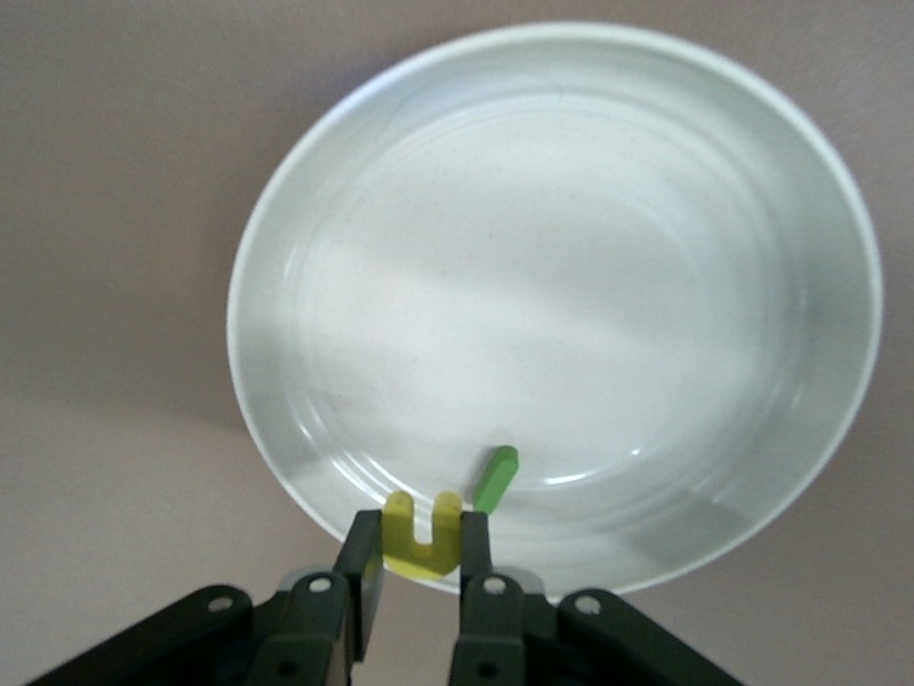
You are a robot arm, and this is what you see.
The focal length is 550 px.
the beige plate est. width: 18.8 cm
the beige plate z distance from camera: 17.8 cm
